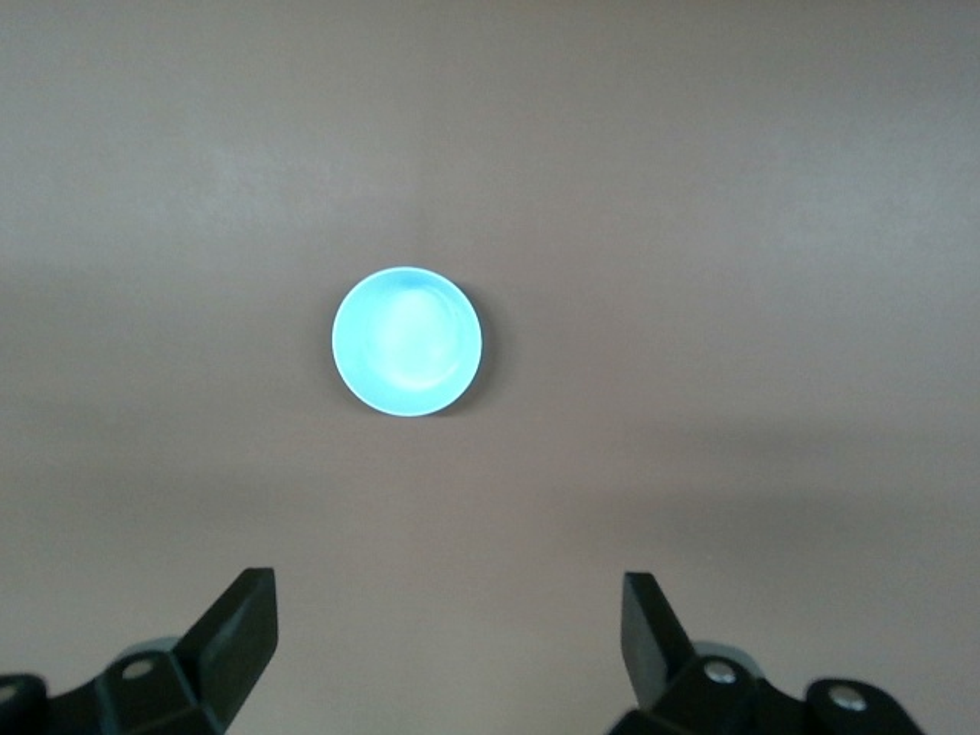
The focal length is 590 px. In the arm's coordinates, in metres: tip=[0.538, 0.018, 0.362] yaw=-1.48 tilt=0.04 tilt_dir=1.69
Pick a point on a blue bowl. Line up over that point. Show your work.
Blue bowl: pixel (406, 328)
Where the gripper would land: (494, 389)
Gap right in the picture ≈ -0.075 m
Gap up in the picture ≈ 0.055 m
Picture right, in the arm's axes = (cos(yaw), sin(yaw)) = (cos(-1.48), sin(-1.48)) = (0.091, -0.996)
Picture up, in the arm's axes = (-sin(yaw), cos(yaw)) = (0.996, 0.091)
Move = gap right × picture right + gap up × picture up = -0.075 × (0.091, -0.996) + 0.055 × (0.996, 0.091) = (0.048, 0.080) m
New position = tip + move = (0.538, 0.018) + (0.048, 0.080) = (0.586, 0.098) m
Length of the move = √(0.048² + 0.080²) = 0.093 m
Lined up before the move (within 0.02 m)? 0.093 ≥ 0.02, so no
